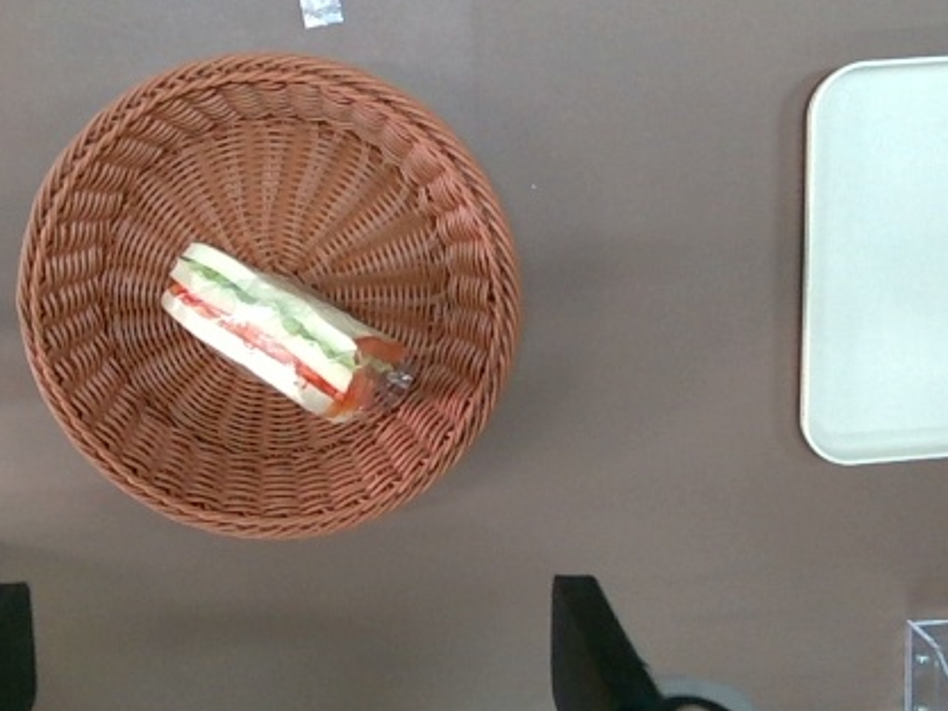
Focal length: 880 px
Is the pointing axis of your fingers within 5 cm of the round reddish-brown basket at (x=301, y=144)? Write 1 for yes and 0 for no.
0

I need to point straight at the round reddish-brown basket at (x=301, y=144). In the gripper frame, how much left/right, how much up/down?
Left by 1.7 cm, up by 6.5 cm.

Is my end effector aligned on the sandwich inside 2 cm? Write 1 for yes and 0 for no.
0

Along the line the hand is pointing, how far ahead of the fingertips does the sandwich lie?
Roughly 31.4 cm.

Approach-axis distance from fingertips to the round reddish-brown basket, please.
Roughly 39.8 cm.

